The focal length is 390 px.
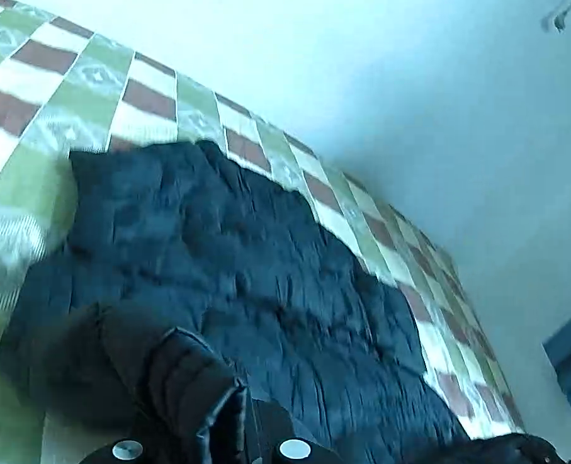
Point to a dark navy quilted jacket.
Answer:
(251,276)

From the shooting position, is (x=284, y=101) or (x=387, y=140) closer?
(x=284, y=101)

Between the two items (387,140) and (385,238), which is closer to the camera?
(385,238)

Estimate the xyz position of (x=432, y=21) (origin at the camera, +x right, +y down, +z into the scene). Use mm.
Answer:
(406, -555, 870)

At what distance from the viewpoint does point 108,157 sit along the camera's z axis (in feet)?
1.25

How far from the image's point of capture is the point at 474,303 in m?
1.19

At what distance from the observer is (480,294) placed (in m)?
1.19

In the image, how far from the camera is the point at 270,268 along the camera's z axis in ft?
1.31

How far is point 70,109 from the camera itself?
0.44 metres

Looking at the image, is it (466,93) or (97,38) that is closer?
(97,38)

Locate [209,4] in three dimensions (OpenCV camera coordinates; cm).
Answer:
(-14.0, -50.7, 74.8)

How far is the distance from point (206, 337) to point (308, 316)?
14.0cm

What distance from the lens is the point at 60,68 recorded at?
0.50m

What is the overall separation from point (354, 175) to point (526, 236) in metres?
0.63

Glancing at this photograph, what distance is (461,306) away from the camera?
1.04 meters

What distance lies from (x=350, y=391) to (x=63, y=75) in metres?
0.57

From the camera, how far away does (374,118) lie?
1.01m

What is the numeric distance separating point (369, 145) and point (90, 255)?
909 mm
